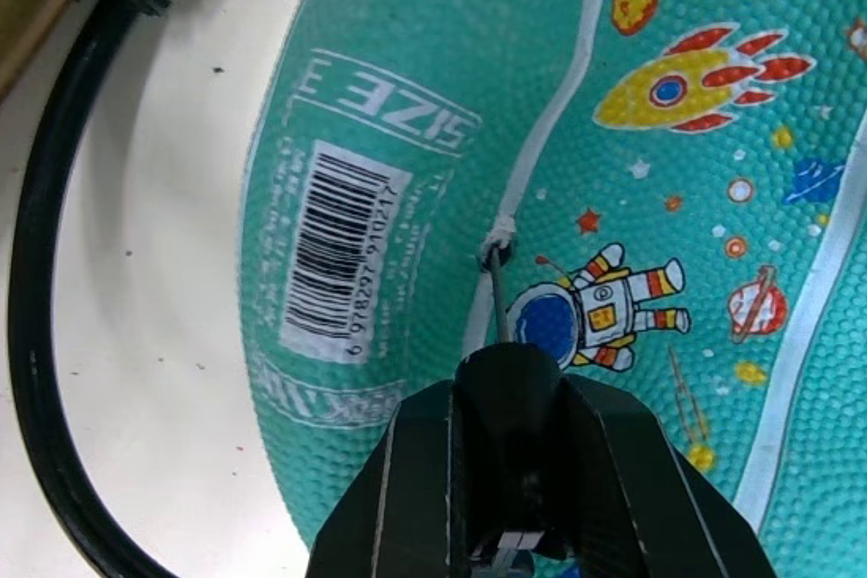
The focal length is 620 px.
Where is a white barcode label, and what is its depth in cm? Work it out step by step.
Location: (351, 190)
Edges: (315, 357), (363, 157)
Apparent size = √((363 - 315)² + (357 - 157)²) = 206 px
Physical size ≈ 3.2 cm
Depth = focal length × physical size / apparent size = 620 × 3.2 / 206 = 9.6 cm
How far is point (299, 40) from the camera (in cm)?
8.8
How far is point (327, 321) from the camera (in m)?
0.098
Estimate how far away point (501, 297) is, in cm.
11.3
